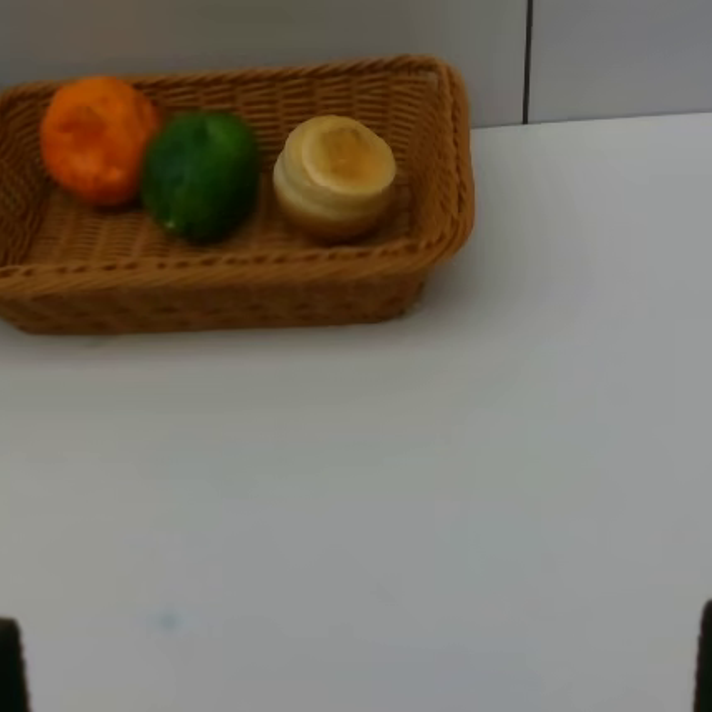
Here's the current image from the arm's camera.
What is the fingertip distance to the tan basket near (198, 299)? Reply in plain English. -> Straight-line range from the fingertips to the tan basket near (198, 299): 41.6 centimetres.
